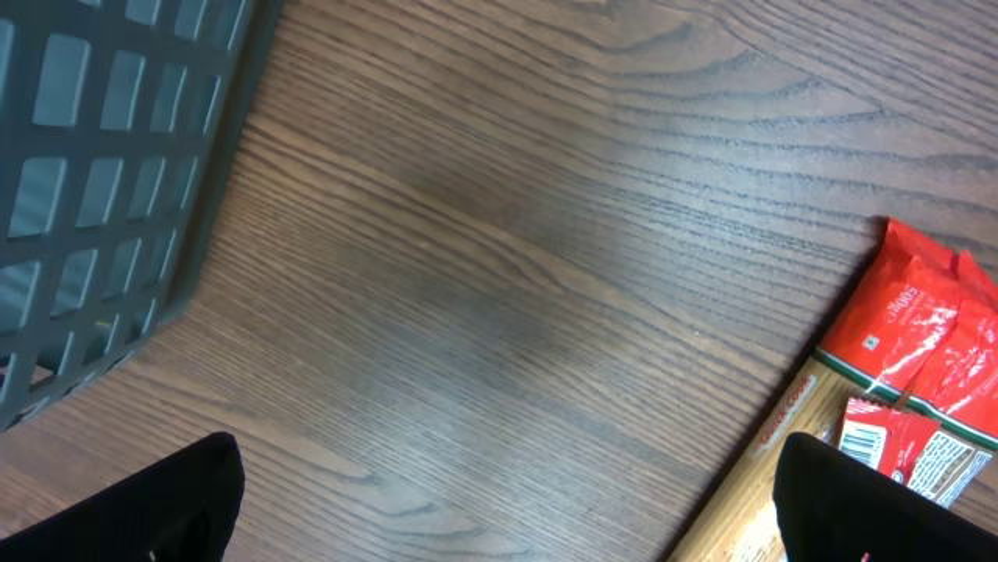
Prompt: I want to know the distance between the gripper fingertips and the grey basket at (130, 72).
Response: 175 mm away.

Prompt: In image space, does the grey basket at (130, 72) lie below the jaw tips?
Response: No.

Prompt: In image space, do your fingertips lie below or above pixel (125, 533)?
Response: In the image, the fingertips are above pixel (125, 533).

